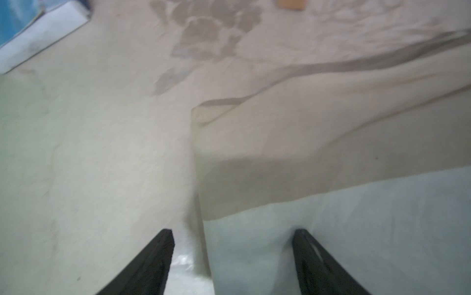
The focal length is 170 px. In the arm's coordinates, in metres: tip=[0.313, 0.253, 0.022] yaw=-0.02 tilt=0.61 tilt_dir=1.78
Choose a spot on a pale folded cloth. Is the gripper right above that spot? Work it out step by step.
Pale folded cloth: pixel (357, 229)
Where the gripper would land: (236, 234)
Gap right in the picture ≈ 0.071 m
Gap up in the picture ≈ 0.005 m
Picture right, in the arm's axes = (cos(yaw), sin(yaw)) = (cos(-0.02), sin(-0.02)) = (1.000, -0.020)
Picture up, in the arm's axes = (-sin(yaw), cos(yaw)) = (0.020, 1.000)
Move = gap right · picture right + gap up · picture up = 0.071 · (1.000, -0.020) + 0.005 · (0.020, 1.000) = (0.071, 0.004) m
Target = tip + move = (0.313, 0.253) + (0.071, 0.004) = (0.384, 0.257) m
Length of the move = √(0.071² + 0.004²) = 0.071 m
Lined up (within 0.02 m)? 0.071 ≥ 0.02, so no
